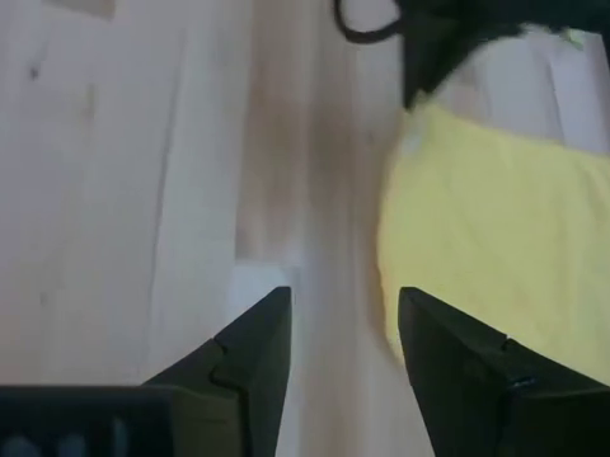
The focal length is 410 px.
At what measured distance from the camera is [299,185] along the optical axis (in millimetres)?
274

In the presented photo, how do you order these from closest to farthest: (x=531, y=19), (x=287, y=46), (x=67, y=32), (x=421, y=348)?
(x=421, y=348)
(x=531, y=19)
(x=67, y=32)
(x=287, y=46)

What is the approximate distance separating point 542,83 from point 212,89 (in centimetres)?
32.7

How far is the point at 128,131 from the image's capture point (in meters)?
0.243

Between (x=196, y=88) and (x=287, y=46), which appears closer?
(x=196, y=88)

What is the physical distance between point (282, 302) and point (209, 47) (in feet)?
0.784

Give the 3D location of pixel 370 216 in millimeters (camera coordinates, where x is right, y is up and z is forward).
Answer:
(46, 8, 288)

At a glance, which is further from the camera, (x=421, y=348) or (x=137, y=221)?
(x=137, y=221)

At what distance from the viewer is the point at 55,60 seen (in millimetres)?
239

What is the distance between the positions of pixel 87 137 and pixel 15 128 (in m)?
0.035

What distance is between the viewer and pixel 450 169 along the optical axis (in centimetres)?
32.7

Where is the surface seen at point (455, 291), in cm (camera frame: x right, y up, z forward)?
(10.8, -4.5, 29.5)

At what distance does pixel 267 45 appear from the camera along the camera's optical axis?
29.6cm

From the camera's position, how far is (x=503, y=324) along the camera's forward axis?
304 millimetres

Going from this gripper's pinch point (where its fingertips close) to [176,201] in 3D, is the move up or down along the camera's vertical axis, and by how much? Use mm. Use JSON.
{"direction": "up", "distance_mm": 35}

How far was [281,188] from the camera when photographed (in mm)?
269

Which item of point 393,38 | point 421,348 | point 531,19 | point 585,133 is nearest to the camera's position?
point 421,348

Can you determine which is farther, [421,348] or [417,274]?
[417,274]

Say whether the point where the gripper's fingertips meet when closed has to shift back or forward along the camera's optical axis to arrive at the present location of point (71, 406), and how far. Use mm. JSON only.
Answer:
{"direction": "back", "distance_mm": 74}

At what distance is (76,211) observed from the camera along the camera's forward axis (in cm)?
22.1

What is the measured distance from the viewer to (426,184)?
0.313m

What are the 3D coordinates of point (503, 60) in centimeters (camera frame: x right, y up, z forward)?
(19.0, 16.1, 39.1)

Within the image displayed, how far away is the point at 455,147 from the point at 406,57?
0.346ft

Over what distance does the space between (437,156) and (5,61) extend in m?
0.291

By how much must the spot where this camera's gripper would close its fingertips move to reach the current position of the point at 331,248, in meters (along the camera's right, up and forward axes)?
(0.006, 0.006, 0.161)

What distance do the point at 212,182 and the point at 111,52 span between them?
0.101 m

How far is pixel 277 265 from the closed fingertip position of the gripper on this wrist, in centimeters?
14.7
